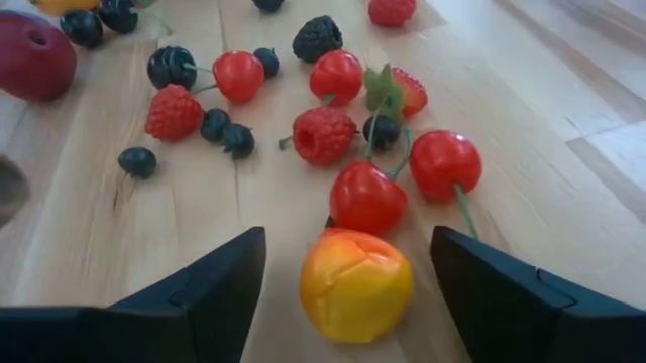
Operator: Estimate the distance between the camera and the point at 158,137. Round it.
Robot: 15 centimeters, roughly.
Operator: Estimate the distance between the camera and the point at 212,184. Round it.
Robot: 14 centimeters, roughly.
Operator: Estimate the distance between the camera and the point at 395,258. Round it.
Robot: 8 centimeters, roughly.
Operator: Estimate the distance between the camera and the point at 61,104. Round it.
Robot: 19 centimeters, roughly.
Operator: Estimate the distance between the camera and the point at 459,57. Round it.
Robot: 17 centimeters, roughly.
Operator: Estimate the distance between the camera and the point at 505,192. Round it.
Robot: 12 centimeters, roughly.
